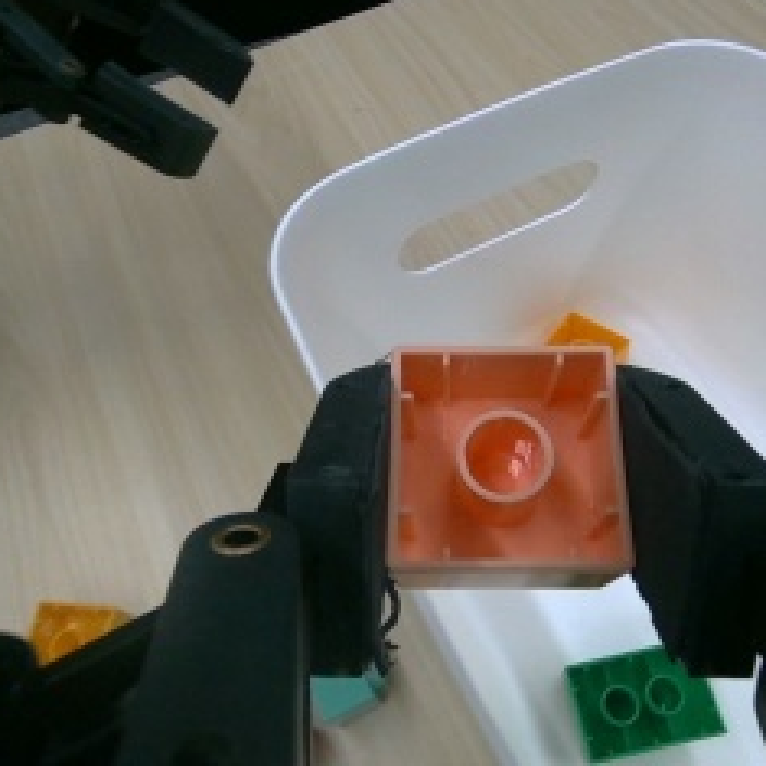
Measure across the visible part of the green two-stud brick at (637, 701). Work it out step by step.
True size ≈ 4.7 cm
Opposite edges: (577, 715), (710, 685)
Size in pixels = √((710 − 577)² + (715 − 685)²) = 136 px
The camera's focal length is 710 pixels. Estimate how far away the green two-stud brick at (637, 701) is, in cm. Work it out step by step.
Distance = focal length × true size ÷ size in pixels = 710 × 4.7 ÷ 136 = 24.5 cm
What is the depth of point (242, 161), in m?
0.421
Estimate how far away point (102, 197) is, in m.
0.411
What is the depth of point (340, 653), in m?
0.078
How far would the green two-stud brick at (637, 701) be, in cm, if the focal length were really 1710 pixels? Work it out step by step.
Distance = focal length × true size ÷ size in pixels = 1710 × 4.7 ÷ 136 = 59.1 cm
